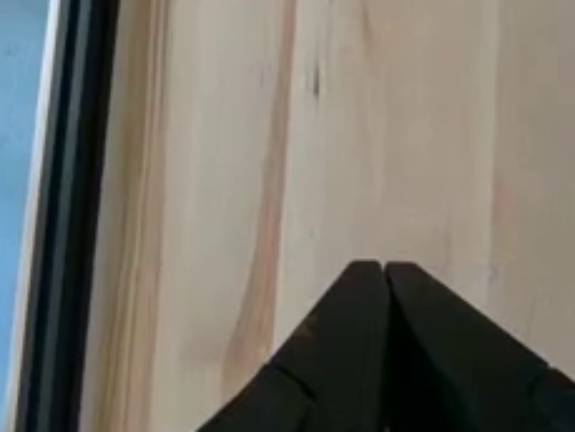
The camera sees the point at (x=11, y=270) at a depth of 59.3 inches.
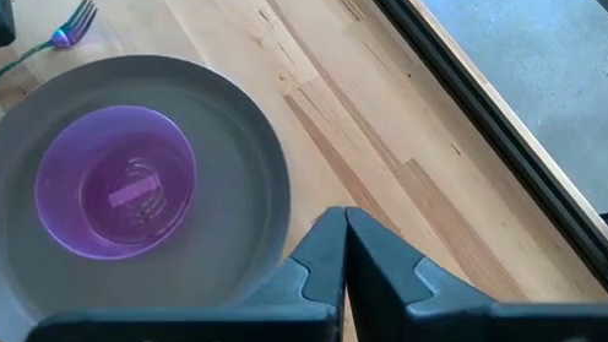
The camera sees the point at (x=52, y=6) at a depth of 15.3 inches.
